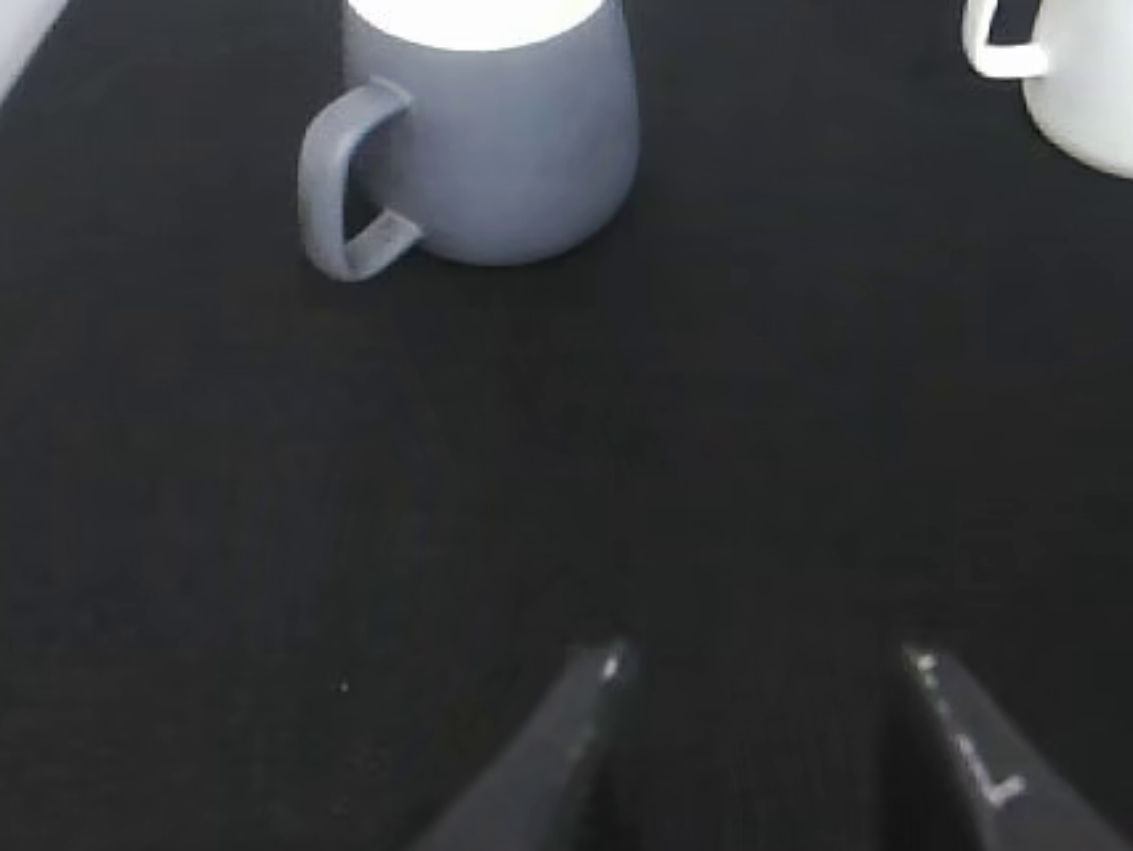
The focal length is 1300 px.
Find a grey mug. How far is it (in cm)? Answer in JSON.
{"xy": [488, 86], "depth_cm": 36.3}
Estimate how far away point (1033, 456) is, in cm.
36.7
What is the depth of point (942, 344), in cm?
39.4
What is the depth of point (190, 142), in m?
0.443
